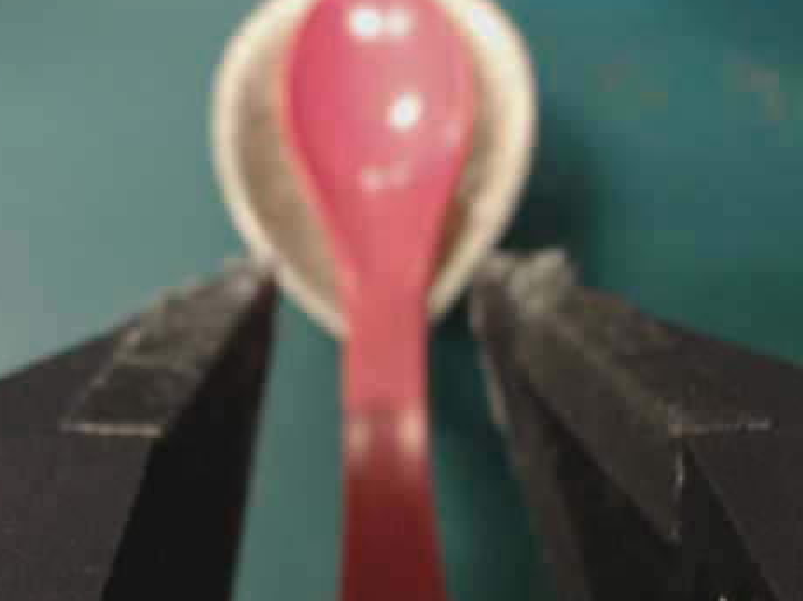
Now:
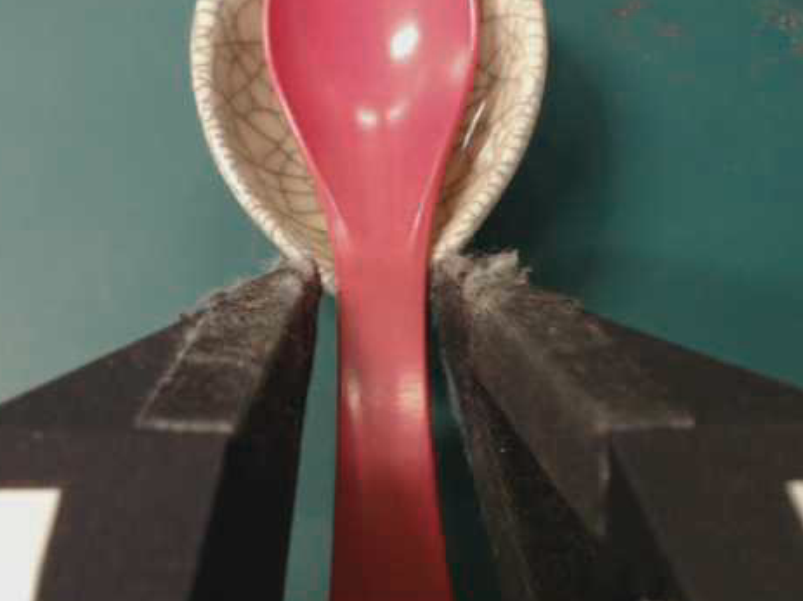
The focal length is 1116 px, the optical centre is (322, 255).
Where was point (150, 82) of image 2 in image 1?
[179, 151]
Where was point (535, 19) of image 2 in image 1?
[524, 90]
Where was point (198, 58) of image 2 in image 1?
[222, 127]
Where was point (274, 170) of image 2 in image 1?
[290, 225]
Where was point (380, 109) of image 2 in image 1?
[385, 170]
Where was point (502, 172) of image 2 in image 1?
[495, 221]
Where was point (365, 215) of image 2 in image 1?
[368, 258]
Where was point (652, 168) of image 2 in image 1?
[638, 218]
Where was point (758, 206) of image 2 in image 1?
[737, 250]
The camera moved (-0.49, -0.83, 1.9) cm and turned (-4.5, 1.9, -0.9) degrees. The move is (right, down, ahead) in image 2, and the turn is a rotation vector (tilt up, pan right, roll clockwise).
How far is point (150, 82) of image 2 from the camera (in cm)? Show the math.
In image 1: (179, 151)
Lens distortion: small
Corrected for the turn = (179, 151) rotated by (4.5, -1.9, 0.9) degrees = (142, 58)
Parallax in y = 58 - 82 = -24 px
Pixels from centre = 58 - 255 = -197 px
Depth = (focal length × move down - pixels from centre × move ahead) / parallax = (1116 × (-0.83) - (-197) × 1.9) / (-24) = (-926.28 - (-374.3)) / (-24) = -551.98 / (-24) = 23.0 cm
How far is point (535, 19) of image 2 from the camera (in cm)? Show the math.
In image 1: (524, 90)
Lens distortion: small
Corrected for the turn = (524, 90) rotated by (4.5, -1.9, 0.9) degrees = (492, 3)
Parallax in x = 492 - 535 = -43 px
Pixels from centre = 492 - 322 = 170 px
Depth = (focal length × move right - pixels from centre × move ahead) / parallax = (1116 × (-0.49) - 170 × 1.9) / (-43) = (-546.84 - 323) / (-43) = -869.84 / (-43) = 20.2 cm
